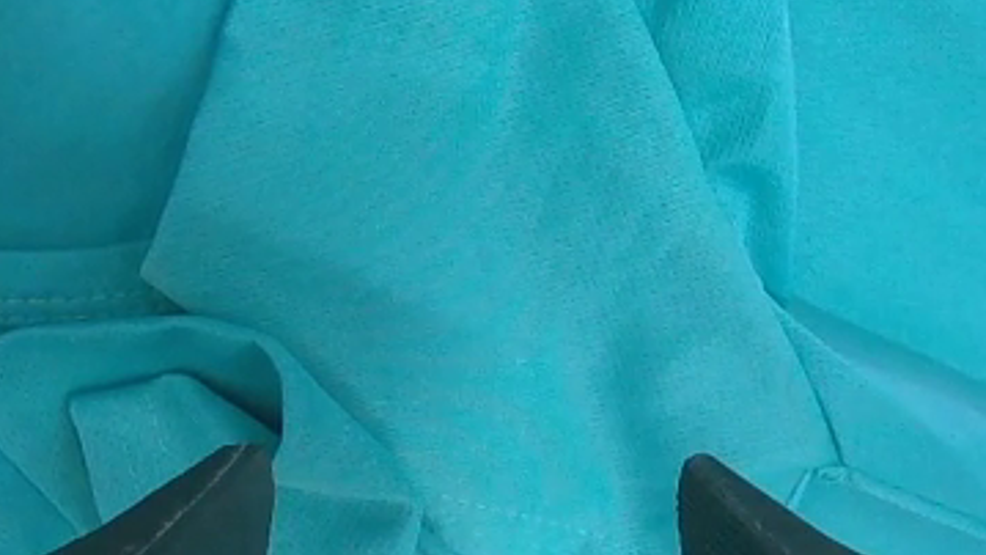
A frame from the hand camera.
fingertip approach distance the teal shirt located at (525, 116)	0.082 meters
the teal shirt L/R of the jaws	right
